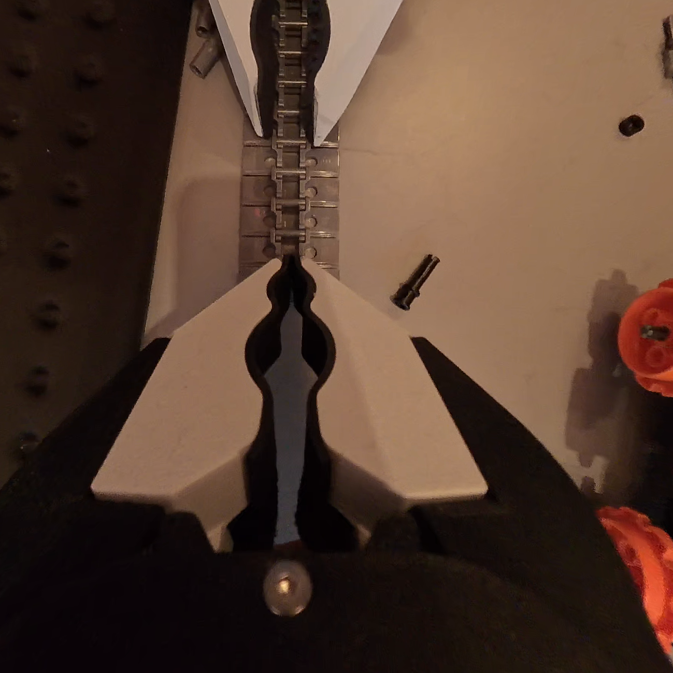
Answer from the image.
Is the spot at (x=622, y=175) less than 31 cm from the camera? Yes or no?
Yes.
Which has the lower depth value, the spot at (x=540, y=454) or the spot at (x=105, y=246)? Reply in plain English.
It's the spot at (x=540, y=454).
The spot at (x=3, y=204) is how far from the camera? Reply in plain English.
That's 12.7 cm.
How far away from the viewer does the spot at (x=400, y=59) sit? Reply in plain English.
It's 16.6 cm away.
depth of the spot at (x=143, y=453)
Reply in plain English.
The spot at (x=143, y=453) sits about 6.8 cm away.
I need to know if the spot at (x=495, y=509) is closer than 5 cm to the camera. Yes or no?
No.
What distance is there between the spot at (x=105, y=246) and the spot at (x=495, y=509)? Reply in plain English.
Somewhere around 13.5 cm.
